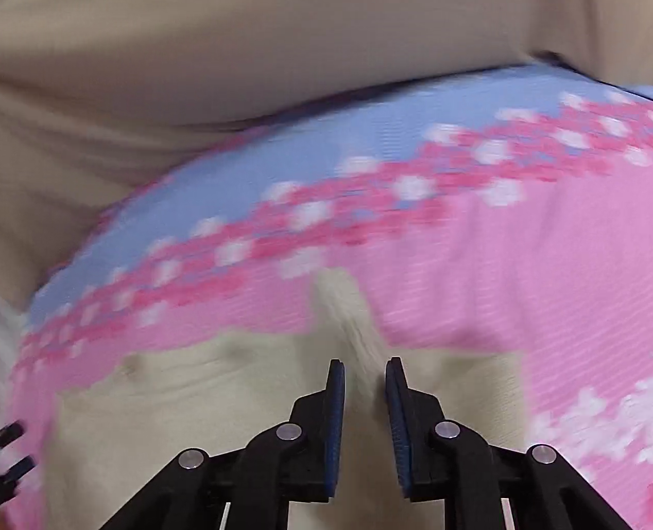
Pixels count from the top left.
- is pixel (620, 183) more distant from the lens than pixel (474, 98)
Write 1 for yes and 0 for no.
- 0
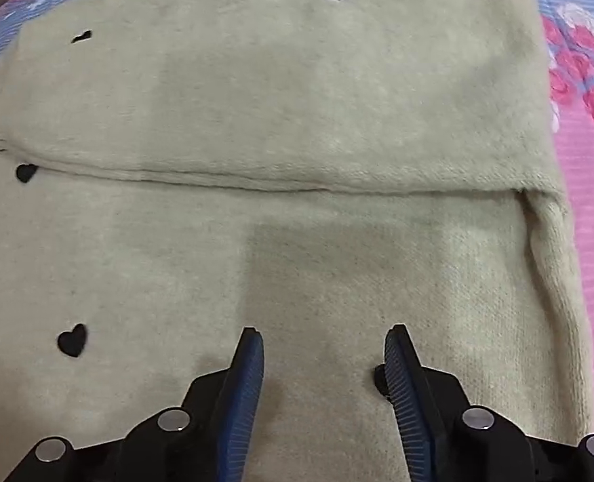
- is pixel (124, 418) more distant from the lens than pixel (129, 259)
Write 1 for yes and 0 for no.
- 0
